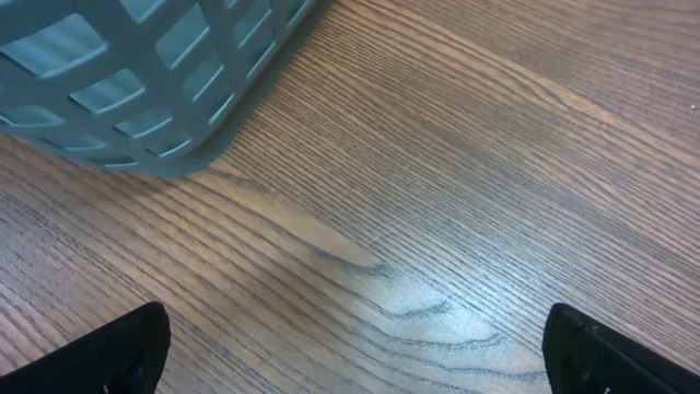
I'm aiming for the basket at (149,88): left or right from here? For the basket at (149,88), it's left.
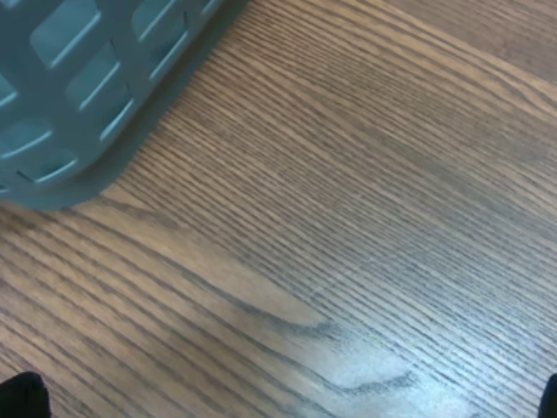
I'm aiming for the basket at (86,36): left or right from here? For the basket at (86,36), it's left.
